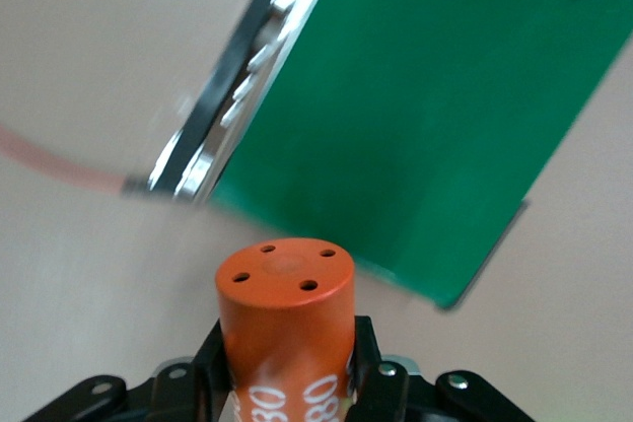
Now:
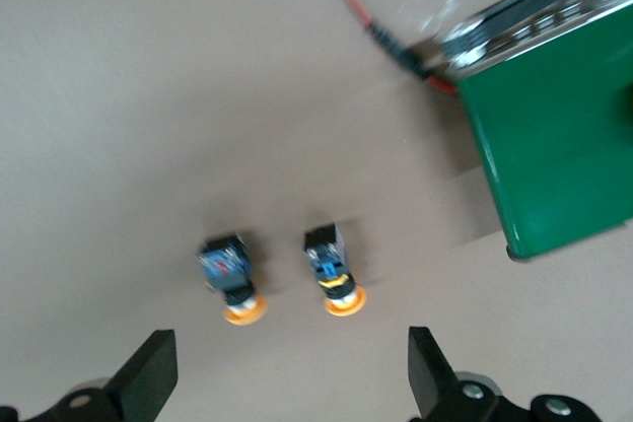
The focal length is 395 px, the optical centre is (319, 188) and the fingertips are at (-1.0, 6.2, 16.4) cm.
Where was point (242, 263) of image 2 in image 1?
out of view
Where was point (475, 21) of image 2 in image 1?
[175, 138]
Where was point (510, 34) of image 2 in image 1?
[220, 125]
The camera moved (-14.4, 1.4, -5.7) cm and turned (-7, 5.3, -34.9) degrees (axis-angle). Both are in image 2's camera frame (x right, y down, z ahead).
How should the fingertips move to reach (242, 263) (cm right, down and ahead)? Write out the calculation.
Same point in image 1: out of view, so can't triangulate
Estimated depth ≈ 34.6 cm
Right of the camera = (x - centre x) · depth / focal length = (242 - 319) · 34.6 / 395 = -6.7 cm
Down from the camera = (y - centre y) · depth / focal length = (263 - 188) · 34.6 / 395 = 6.6 cm
Offset = (right, down, depth) - fingertips = (-6.7, 6.6, 34.6) - (-1.0, 6.2, 16.4) = (-5.7, 0.4, 18.2) cm
Would the fingertips close on that exact spot? no
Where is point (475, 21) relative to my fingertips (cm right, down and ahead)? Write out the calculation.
Same point in image 1: (175, 138)
Lens distortion: small
Corrected for the turn = (175, 138) rotated by (7, -5.3, 34.9) degrees = (202, -3)
Parallax in x = 202 - 475 = -273 px
Pixels from centre = 202 - 319 = -117 px
Depth = (focal length · move right - pixels from centre · move ahead) / parallax = (395 · (-14.4) - (-117) · (-5.7)) / (-273) = (-5688 - 666.9) / (-273) = -6354.9 / (-273) = 23.3 cm
Right of the camera = (x - centre x) · depth / focal length = (475 - 319) · 23.3 / 395 = 9.2 cm
Down from the camera = (y - centre y) · depth / focal length = (21 - 188) · 23.3 / 395 = -9.9 cm
Offset = (right, down, depth) - fingertips = (9.2, -9.9, 23.3) - (-1.0, 6.2, 16.4) = (10.2, -16.1, 6.9) cm
Would the fingertips close on that exact spot? no
